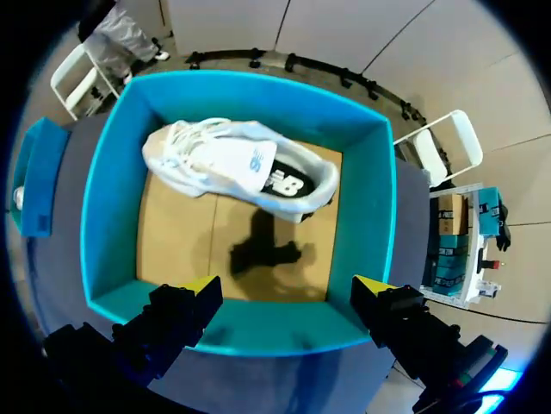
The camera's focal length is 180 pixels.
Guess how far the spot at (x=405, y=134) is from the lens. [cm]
145.9 centimeters.

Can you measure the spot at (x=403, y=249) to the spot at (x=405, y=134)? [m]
1.711 meters.

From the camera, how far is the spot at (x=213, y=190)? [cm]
21.6 centimeters.

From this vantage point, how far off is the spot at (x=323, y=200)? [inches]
7.9 inches.

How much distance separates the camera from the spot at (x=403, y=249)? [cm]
36.2 centimeters.

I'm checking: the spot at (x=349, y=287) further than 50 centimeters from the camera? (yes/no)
No.

